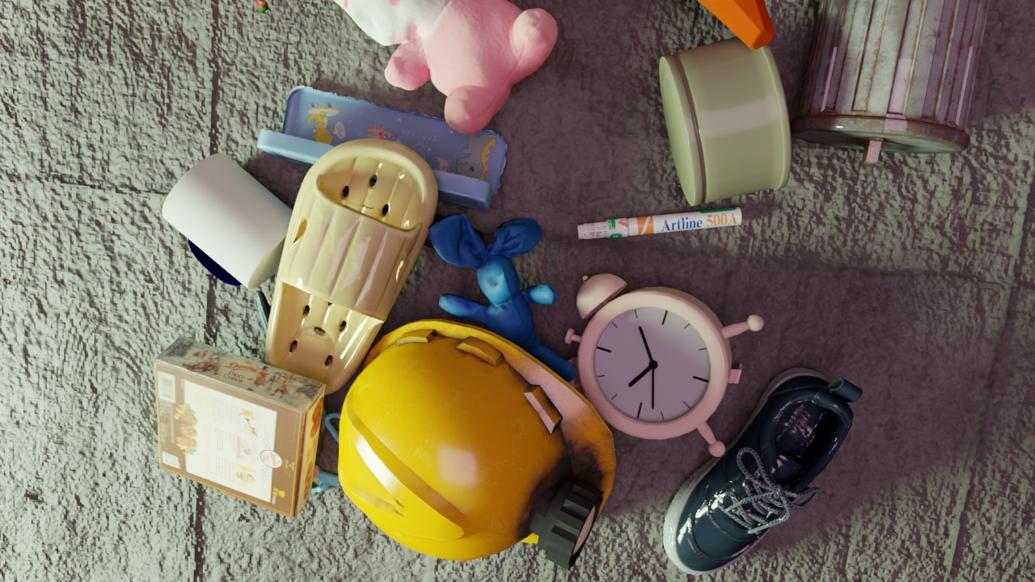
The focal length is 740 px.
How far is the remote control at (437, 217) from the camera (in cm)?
66.4
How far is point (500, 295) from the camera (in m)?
0.62
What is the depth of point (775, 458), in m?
0.62
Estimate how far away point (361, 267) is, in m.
0.59
